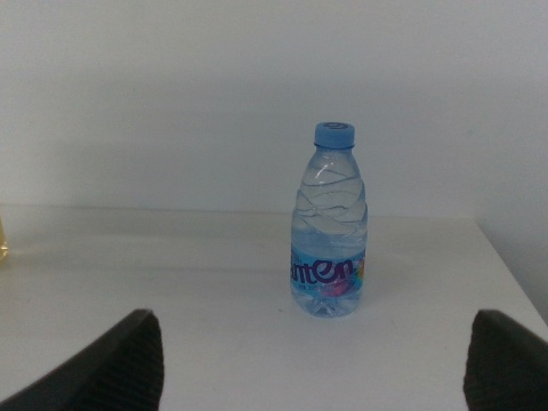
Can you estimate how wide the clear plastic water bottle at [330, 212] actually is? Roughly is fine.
6 centimetres
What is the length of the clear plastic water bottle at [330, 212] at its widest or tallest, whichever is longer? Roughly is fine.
17 centimetres
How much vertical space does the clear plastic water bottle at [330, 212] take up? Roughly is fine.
16 centimetres
